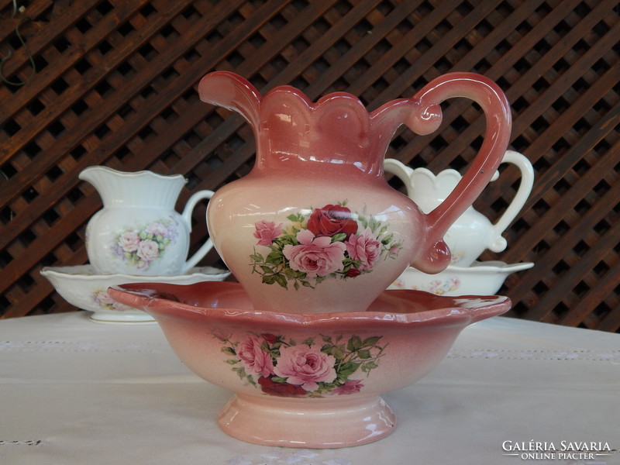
Determine whether pixel [315, 52] is positioned farther from the camera than the pitcher handle at [477, 167]. (Y/N)
=> Y.
Please tell me the depth of the white porcelain pitcher at [470, 220] as seen from the camera.
=> 1389 millimetres.
Find the distance between the white saucer dish at [97, 288] and the camera.
=> 1299 millimetres.
